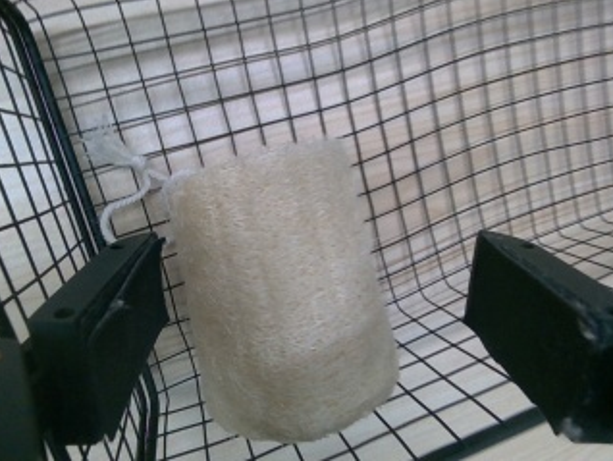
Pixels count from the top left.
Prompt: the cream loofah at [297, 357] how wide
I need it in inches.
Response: 2.2 inches

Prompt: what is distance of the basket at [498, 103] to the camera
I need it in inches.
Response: 7.5 inches

